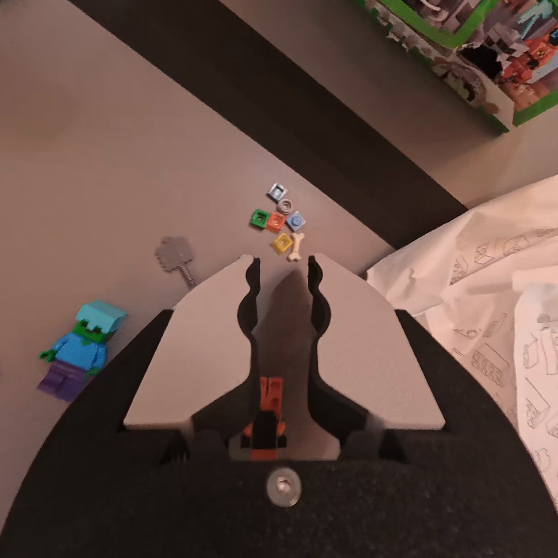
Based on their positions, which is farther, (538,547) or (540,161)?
(540,161)

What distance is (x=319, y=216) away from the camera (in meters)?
0.163

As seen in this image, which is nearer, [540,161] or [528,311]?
[528,311]

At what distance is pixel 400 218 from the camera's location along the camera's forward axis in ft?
0.561

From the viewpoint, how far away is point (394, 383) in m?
0.071

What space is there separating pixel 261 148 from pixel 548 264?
0.162 m

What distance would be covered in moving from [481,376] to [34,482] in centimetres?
18.5

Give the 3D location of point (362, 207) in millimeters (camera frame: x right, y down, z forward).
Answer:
(48, -41, 167)

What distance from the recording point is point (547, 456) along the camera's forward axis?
158 mm

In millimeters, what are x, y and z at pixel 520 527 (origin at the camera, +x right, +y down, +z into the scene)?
(39, 40, 48)

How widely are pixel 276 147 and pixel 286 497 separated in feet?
0.498

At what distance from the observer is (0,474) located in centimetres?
14.0

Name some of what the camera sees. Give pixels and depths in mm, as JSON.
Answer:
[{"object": "blue-shirted minifigure", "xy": [83, 349], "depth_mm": 135}, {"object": "green toy box", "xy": [485, 20], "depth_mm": 137}]

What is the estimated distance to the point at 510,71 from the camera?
15.0cm

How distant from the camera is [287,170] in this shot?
0.160 meters

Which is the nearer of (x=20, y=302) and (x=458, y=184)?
(x=20, y=302)

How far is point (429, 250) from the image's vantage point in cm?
14.0

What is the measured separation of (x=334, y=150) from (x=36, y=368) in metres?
0.185
